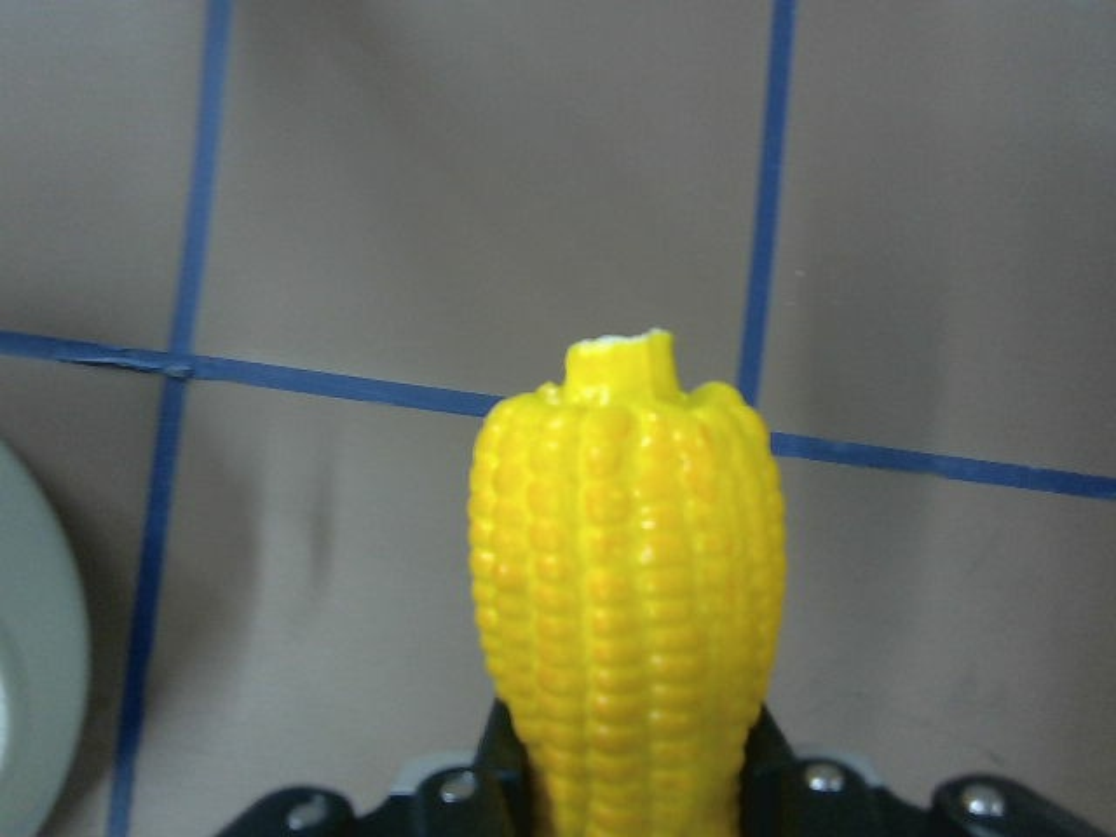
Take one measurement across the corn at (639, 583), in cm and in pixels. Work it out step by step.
Real size ≈ 5.1 cm
Endpoints: (473, 583), (783, 583)
Apparent size = 783 - 473 = 310 px
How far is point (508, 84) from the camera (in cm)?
34.6
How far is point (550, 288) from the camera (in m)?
0.347
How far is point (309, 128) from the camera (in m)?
0.344
